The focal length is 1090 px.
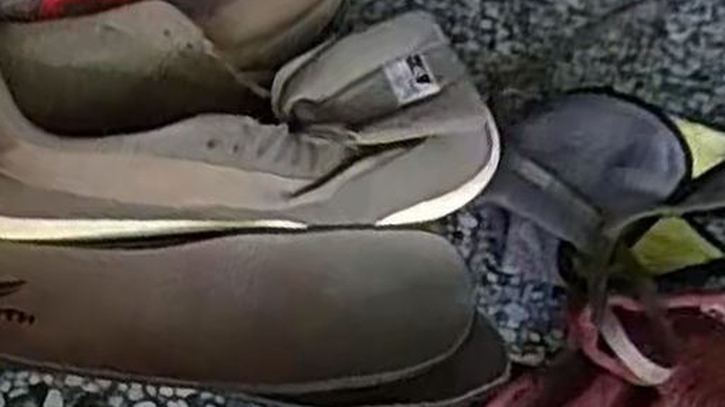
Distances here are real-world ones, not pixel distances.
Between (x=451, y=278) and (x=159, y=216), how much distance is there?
0.453 ft

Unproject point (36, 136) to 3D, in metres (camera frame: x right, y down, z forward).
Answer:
(-0.138, -0.029, 0.449)

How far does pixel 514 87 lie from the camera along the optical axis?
0.680 m

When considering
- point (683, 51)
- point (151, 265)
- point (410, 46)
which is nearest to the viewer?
point (151, 265)

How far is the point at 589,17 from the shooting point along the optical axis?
74.7cm

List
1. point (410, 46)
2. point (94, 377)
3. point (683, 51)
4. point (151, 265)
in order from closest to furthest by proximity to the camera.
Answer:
point (94, 377), point (151, 265), point (410, 46), point (683, 51)

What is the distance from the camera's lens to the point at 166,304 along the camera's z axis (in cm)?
49.1

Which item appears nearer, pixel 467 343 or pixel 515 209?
pixel 467 343

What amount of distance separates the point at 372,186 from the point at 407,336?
0.080 metres

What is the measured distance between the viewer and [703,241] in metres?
0.583

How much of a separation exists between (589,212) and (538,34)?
0.209m

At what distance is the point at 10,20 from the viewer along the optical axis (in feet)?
1.628

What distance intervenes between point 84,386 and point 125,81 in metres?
0.159

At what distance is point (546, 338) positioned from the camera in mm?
526

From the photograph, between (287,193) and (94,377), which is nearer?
(94,377)

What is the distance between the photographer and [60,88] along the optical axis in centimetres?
51.2

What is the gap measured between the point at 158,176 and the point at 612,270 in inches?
8.59

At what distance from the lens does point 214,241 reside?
0.508m

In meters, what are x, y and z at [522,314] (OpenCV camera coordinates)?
(0.075, 0.053, 0.537)

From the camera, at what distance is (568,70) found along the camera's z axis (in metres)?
0.701

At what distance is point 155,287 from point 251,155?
76 mm

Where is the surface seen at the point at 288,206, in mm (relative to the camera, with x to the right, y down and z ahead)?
(-35, 1, 509)
